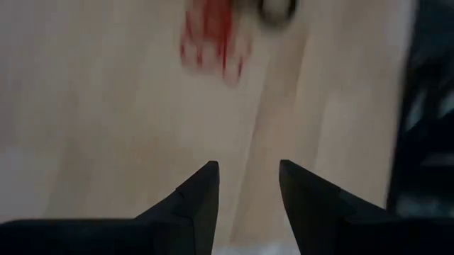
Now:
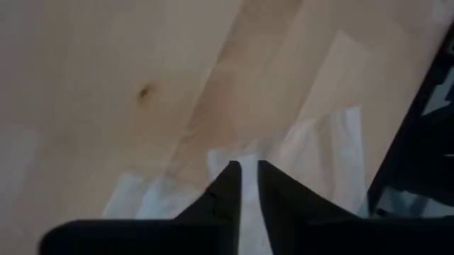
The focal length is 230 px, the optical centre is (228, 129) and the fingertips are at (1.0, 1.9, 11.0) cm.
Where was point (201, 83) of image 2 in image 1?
[242, 165]
